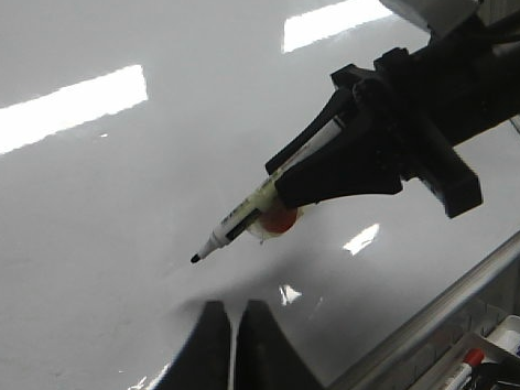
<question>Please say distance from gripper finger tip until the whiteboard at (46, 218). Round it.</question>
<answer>27 cm</answer>
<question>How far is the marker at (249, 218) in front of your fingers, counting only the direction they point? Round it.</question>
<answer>20 cm</answer>
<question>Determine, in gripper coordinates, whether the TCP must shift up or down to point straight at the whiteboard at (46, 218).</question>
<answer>down</answer>
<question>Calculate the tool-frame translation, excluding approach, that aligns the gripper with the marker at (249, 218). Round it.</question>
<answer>1 cm right; 6 cm down</answer>
